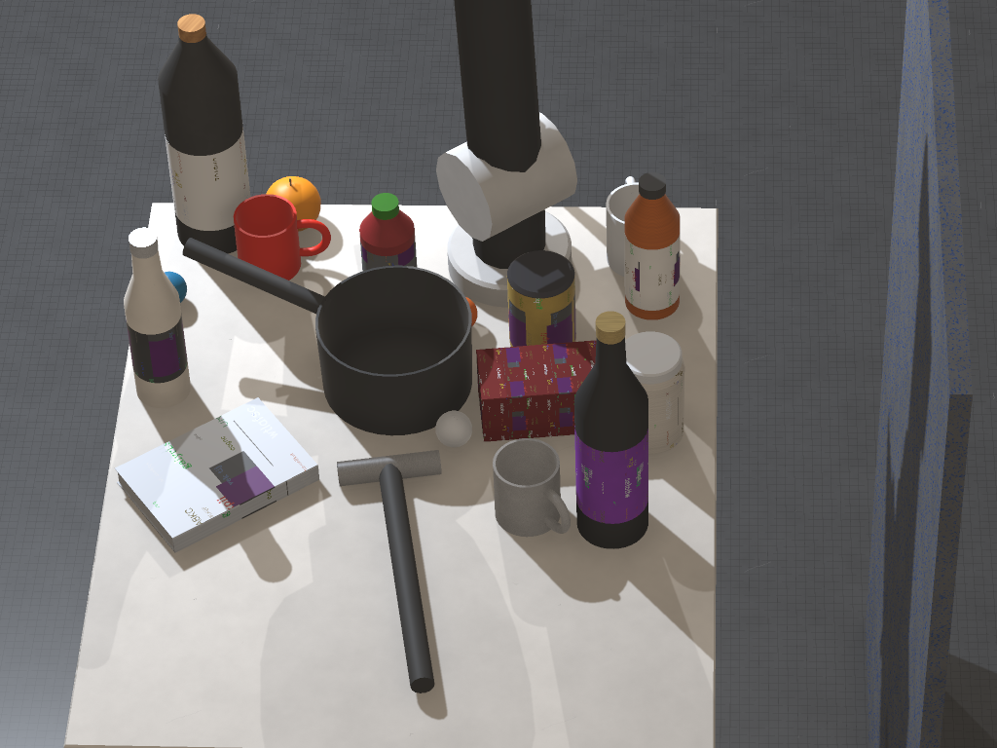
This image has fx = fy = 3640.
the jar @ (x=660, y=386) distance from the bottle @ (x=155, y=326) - 1.8 feet
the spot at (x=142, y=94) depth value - 18.0 feet
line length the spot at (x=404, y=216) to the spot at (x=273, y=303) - 0.6 feet
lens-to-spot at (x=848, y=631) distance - 15.5 feet
